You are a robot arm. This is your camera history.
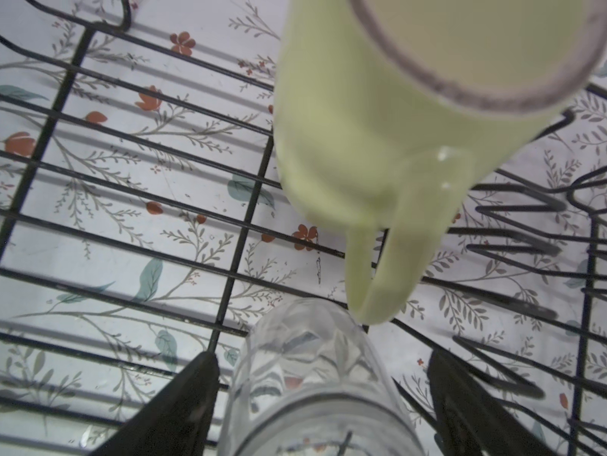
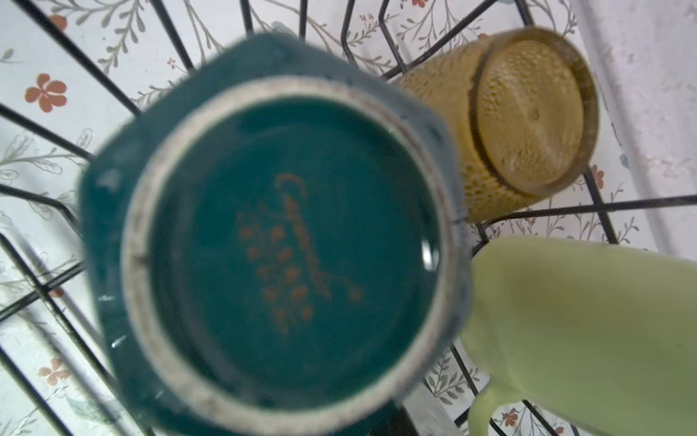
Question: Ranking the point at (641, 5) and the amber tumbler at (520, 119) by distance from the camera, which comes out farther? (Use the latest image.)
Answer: the point at (641, 5)

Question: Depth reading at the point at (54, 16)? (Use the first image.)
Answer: 169 mm

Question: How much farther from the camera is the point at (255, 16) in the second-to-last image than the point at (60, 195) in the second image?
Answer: 34 mm

